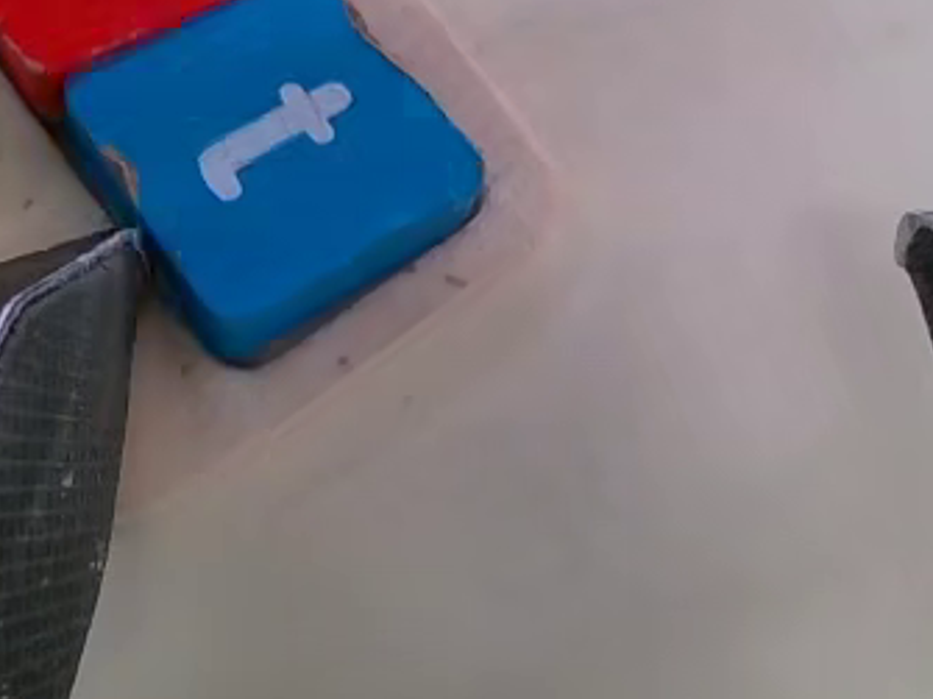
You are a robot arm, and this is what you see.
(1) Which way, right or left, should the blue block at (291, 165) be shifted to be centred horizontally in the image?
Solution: right
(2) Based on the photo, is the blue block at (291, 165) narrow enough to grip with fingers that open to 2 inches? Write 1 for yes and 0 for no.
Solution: 1
